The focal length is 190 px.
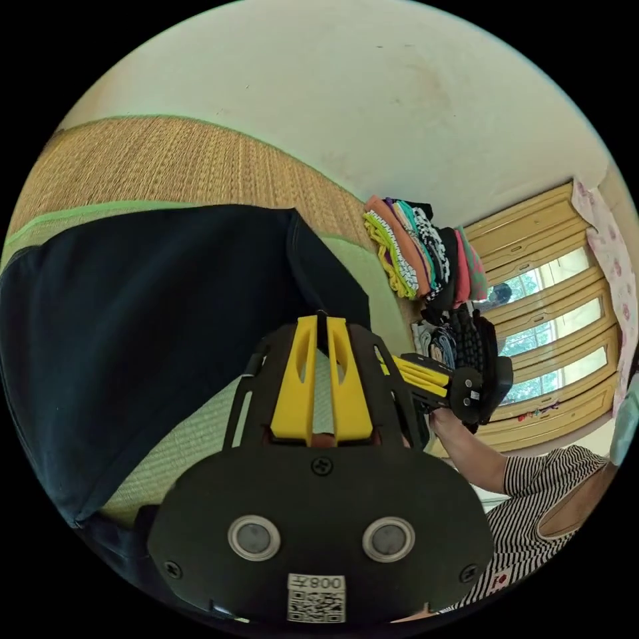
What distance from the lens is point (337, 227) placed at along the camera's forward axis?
51.6cm

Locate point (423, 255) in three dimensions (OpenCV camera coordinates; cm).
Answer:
(38.4, -27.1, 62.9)

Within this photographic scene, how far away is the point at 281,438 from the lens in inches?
2.41

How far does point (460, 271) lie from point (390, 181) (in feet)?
2.152

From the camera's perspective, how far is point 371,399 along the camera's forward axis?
7.3cm

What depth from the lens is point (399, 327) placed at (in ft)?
2.077

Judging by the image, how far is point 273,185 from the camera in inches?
14.50

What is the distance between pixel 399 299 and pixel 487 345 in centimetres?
39.5

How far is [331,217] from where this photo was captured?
51.0cm

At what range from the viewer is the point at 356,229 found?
0.614 meters

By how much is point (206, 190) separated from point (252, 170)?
0.511ft

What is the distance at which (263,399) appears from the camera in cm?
7.2

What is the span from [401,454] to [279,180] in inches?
21.72

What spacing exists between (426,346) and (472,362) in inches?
7.74

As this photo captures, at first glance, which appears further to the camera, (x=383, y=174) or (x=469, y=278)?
(x=469, y=278)

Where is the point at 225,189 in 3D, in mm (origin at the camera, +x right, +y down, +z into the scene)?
(-188, -263, 275)

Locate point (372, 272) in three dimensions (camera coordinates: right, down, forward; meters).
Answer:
(0.163, -0.177, 0.596)

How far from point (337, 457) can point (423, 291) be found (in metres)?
0.717

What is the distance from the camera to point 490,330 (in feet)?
1.742

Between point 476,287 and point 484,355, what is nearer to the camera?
point 484,355
